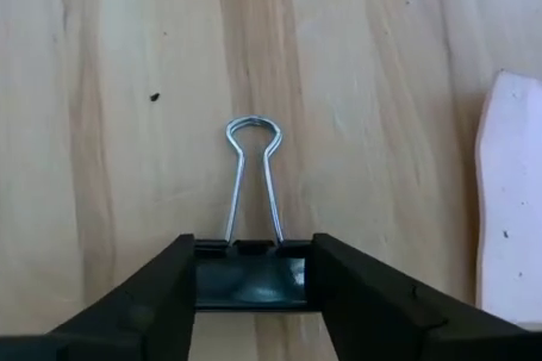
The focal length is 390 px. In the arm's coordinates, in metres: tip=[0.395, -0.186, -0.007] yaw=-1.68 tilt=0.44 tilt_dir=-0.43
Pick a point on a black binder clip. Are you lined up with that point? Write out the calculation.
Black binder clip: at (250, 280)
Where the gripper would land: (250, 247)
Gap right in the picture ≈ -0.002 m
Gap up in the picture ≈ -0.007 m
Picture right, in the arm's axes = (cos(yaw), sin(yaw)) = (cos(-1.68), sin(-1.68)) = (-0.109, -0.994)
Picture up, in the arm's axes = (-sin(yaw), cos(yaw)) = (0.994, -0.109)
Move = gap right × picture right + gap up × picture up = -0.002 × (-0.109, -0.994) + (-0.007) × (0.994, -0.109) = (-0.007, 0.003) m
Goal = tip + move = (0.395, -0.186) + (-0.007, 0.003) = (0.388, -0.183) m
Distance to move = √((-0.007)² + 0.003²) = 0.008 m
Lined up (within 0.02 m)? 0.008 < 0.02, so yes
